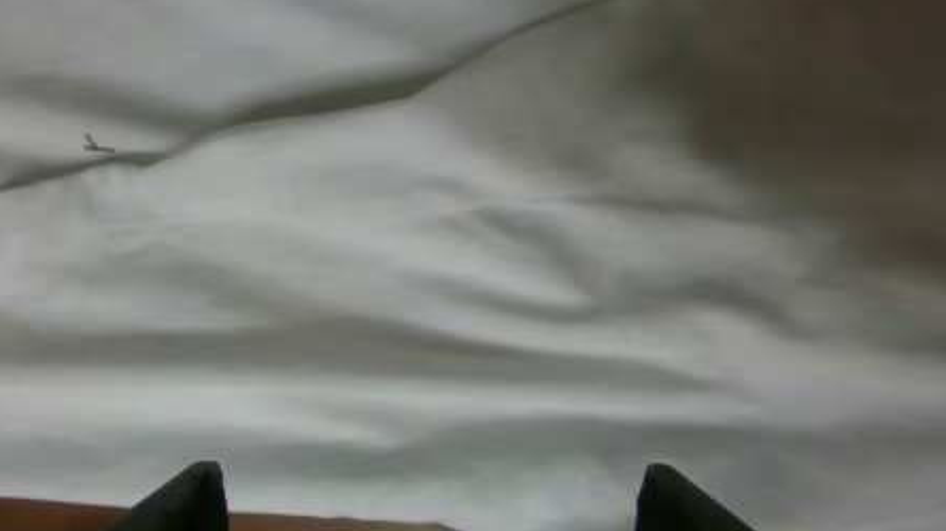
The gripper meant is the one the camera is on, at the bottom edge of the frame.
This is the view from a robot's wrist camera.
The forward distance from the fingertips along the tool axis to the white fabric near (708, 245) is 7.2 centimeters.
According to the wrist camera, the white fabric near (708, 245) sits relative to the claw's center line at 1.1 centimeters up.
Taken left-right from the claw, the white fabric near (708, 245) is located 6.2 centimeters right.
